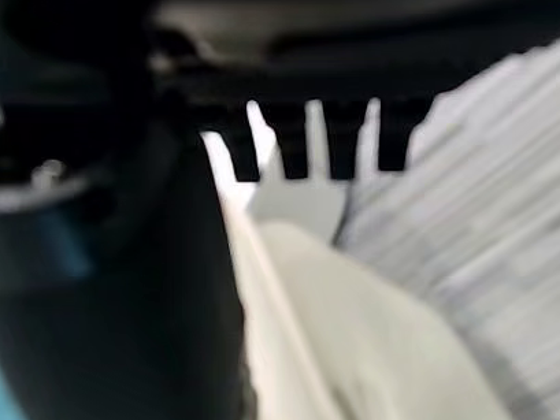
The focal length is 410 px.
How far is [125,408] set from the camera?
0.315ft

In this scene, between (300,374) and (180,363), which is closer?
(180,363)

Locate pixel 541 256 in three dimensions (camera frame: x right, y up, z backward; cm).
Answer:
(41.4, -7.5, -61.3)

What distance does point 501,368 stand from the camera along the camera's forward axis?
0.609 m

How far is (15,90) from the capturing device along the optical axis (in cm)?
7.1

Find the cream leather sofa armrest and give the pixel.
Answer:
(351, 386)

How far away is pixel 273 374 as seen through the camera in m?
0.299

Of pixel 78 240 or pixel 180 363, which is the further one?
pixel 180 363

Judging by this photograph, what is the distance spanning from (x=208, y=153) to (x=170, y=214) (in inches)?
0.73

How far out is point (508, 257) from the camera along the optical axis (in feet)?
2.146

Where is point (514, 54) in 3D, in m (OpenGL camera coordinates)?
(0.034, 0.023, -0.055)

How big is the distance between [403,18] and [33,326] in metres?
0.079

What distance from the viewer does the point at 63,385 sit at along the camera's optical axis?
0.088 meters

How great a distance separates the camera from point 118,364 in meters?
0.089

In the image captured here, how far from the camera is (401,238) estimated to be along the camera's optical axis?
840 millimetres

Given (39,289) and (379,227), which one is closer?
(39,289)

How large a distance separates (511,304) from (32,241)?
70.4 centimetres

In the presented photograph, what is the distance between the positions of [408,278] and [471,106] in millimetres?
384
